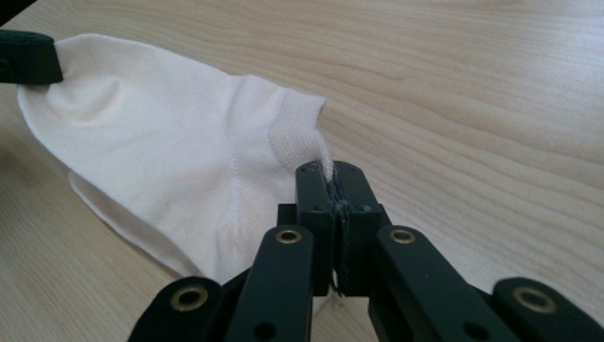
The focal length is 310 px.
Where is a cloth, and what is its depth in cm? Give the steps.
Location: (183, 138)
Edge pixels: (140, 247), (195, 61)
Span in pixels = sqrt((195 - 140)**2 + (247 - 61)**2) = 194 px
Physical span ~ 11.0 cm
Distance from the camera = focal length * physical span / span in pixels = 310 * 11.0 / 194 = 17.6 cm
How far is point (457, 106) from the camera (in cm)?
17.7
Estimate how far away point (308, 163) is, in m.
0.102
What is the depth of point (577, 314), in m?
0.053
